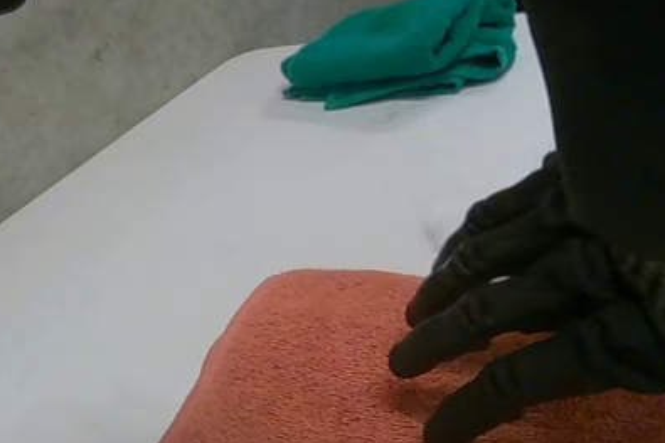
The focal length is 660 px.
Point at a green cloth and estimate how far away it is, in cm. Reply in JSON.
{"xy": [435, 42], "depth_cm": 58.5}
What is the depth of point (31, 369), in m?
0.454
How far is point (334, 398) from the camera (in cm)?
27.5
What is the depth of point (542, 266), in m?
0.214
